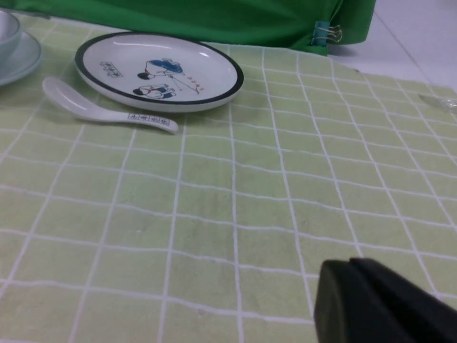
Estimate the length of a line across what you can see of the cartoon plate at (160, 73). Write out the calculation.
Real size ≈ 18.1 cm
Edge pixels: (75, 60), (241, 85)
Apparent size = √((241 - 75)² + (85 - 60)²) = 168 px
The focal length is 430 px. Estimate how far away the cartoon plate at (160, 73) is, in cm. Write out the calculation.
Distance = focal length · real size / apparent size = 430 · 18.1 / 168 = 46.3 cm
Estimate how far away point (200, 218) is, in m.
0.33
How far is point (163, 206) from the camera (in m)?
0.34
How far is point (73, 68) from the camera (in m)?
0.50
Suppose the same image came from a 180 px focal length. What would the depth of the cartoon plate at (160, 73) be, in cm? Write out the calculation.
Distance = focal length · real size / apparent size = 180 · 18.1 / 168 = 19.4 cm
